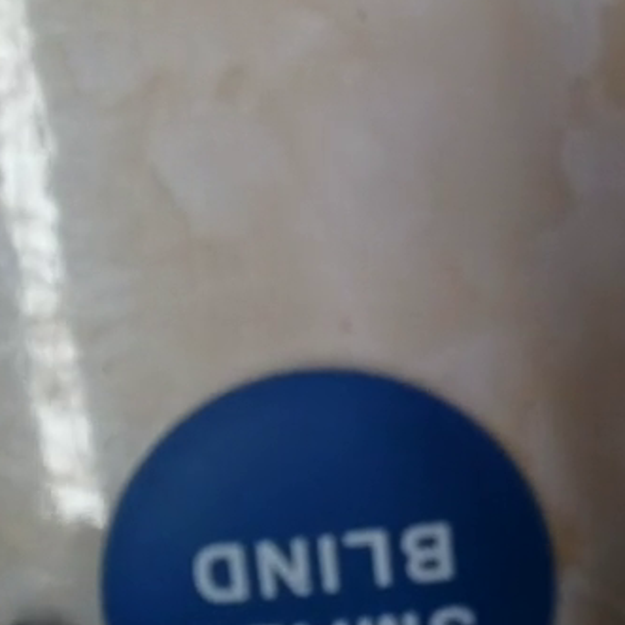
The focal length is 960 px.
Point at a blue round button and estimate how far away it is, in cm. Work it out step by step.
Location: (321, 501)
Edge pixels: (119, 502), (537, 502)
Size in pixels = 537 - 119 = 418 px
Actual size ≈ 4.5 cm
Distance from the camera = focal length × actual size / size in pixels = 960 × 4.5 / 418 = 10.3 cm
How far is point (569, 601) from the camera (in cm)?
10.2
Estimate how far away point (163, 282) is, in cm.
9.9
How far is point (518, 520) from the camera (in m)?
0.10
